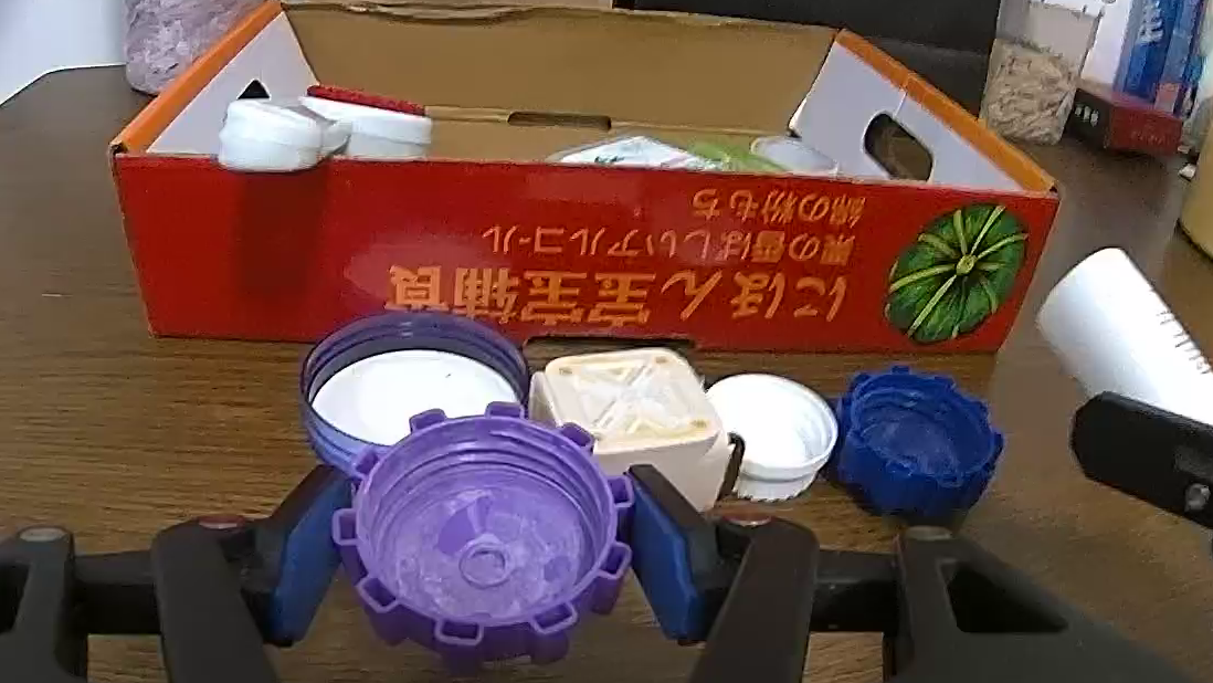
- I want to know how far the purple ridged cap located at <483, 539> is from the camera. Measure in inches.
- 5.4 in
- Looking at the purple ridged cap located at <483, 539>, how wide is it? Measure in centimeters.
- 4.6 cm
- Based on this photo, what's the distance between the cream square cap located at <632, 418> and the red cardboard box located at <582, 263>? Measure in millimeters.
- 69 mm
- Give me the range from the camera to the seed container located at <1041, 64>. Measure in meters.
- 0.489 m
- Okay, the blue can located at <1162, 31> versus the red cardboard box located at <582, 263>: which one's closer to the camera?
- the red cardboard box
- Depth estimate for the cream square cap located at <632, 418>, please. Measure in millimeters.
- 201 mm
